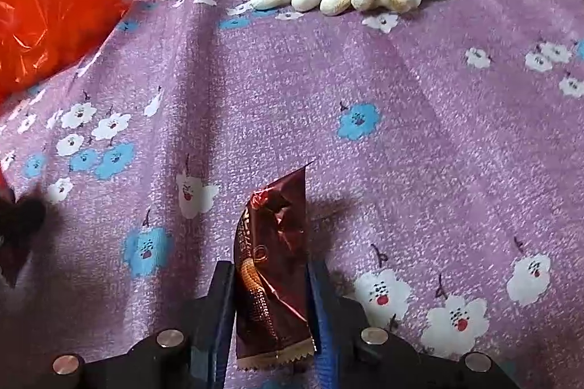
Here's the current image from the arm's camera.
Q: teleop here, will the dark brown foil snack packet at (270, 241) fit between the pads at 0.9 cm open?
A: no
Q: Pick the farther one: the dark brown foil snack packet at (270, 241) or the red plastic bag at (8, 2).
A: The red plastic bag.
